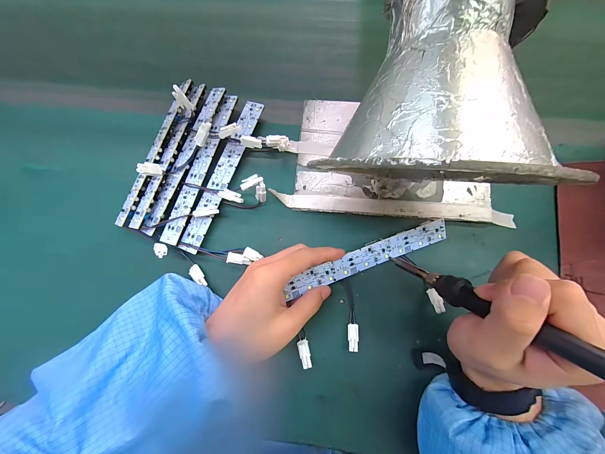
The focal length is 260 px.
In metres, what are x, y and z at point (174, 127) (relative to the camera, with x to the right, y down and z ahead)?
(-0.154, -0.119, 0.306)

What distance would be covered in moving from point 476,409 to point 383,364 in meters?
0.08

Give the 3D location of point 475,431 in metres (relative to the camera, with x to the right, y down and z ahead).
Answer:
(0.128, 0.151, 0.188)

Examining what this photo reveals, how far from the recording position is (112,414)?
19.9 cm

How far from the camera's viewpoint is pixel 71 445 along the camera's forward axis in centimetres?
18.1

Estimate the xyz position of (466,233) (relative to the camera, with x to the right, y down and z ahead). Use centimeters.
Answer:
(18.3, 0.7, 28.4)

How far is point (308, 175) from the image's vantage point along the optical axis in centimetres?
30.1

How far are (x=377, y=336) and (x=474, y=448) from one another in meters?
0.11

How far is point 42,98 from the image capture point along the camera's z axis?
33.9 cm

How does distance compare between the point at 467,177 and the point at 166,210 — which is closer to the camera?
the point at 467,177

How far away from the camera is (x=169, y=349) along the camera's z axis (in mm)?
200

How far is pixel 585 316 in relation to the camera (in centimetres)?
13.6

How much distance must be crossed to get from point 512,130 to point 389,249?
0.16 metres

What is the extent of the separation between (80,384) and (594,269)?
1.593ft

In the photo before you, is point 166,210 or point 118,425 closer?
point 118,425

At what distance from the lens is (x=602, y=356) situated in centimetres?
12.3

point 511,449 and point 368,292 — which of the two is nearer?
point 511,449

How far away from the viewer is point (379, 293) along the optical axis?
10.79 inches

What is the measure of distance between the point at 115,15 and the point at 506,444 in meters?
0.62

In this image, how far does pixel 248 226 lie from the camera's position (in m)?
0.29

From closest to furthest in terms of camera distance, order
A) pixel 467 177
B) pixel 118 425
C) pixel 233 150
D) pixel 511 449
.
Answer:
1. pixel 511 449
2. pixel 118 425
3. pixel 467 177
4. pixel 233 150

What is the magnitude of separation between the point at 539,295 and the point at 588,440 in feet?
0.39

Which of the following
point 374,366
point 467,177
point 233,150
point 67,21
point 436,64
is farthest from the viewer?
point 67,21
